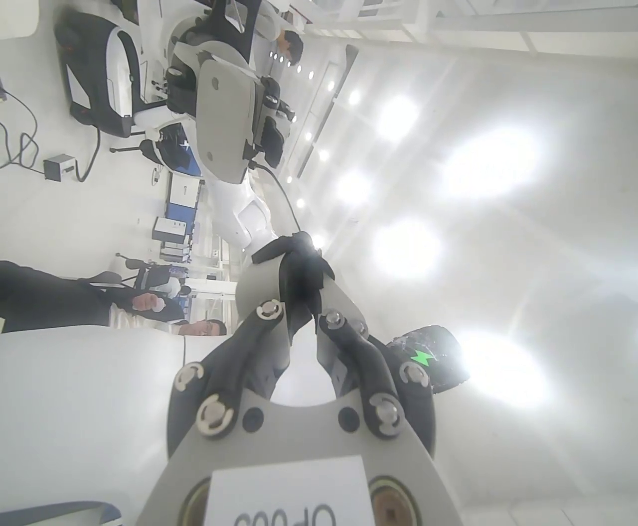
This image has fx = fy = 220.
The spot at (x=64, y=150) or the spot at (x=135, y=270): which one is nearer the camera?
The spot at (x=64, y=150)
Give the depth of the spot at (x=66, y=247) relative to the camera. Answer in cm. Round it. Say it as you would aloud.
Two hundred two centimetres
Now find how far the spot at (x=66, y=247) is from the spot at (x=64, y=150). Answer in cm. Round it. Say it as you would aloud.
Eighty-seven centimetres
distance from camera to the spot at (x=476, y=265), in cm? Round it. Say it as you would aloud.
Three hundred seventy-one centimetres
